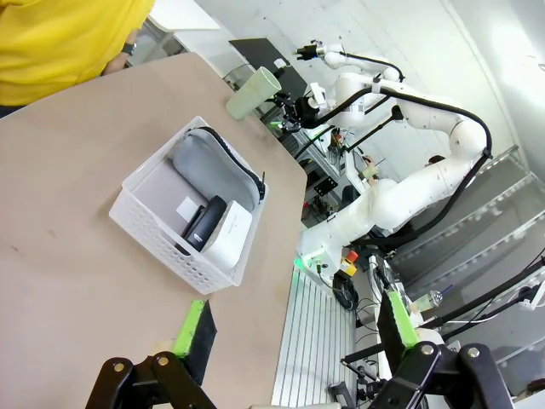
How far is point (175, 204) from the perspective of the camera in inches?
20.48

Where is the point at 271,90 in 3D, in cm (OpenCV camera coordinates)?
(-0.5, -32.9, 81.7)

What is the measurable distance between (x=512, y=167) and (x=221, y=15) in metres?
3.242

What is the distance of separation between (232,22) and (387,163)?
82.52 inches

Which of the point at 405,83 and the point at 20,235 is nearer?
the point at 20,235

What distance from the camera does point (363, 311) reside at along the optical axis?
1.126 metres

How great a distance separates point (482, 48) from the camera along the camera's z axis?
207.9 centimetres

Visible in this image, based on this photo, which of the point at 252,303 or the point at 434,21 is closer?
the point at 252,303

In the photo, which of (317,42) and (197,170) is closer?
(197,170)

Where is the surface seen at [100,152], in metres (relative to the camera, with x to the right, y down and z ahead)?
(-0.278, -0.092, 0.438)

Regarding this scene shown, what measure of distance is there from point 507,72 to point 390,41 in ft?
3.647

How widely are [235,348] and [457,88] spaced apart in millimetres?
3001

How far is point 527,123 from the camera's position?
2.081 metres

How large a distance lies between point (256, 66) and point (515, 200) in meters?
2.478

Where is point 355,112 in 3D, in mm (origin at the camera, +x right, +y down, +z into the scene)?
(264, -309, 936)

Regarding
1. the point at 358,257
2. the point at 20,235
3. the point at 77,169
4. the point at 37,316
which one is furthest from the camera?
the point at 358,257

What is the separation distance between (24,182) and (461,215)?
3.148 metres

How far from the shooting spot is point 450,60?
231.3cm

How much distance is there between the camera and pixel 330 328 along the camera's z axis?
0.943m

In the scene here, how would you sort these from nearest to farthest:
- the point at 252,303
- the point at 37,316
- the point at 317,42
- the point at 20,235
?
the point at 37,316
the point at 20,235
the point at 252,303
the point at 317,42

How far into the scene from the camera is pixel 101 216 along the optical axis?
38.9cm

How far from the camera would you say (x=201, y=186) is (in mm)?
570

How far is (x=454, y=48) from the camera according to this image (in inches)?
88.35
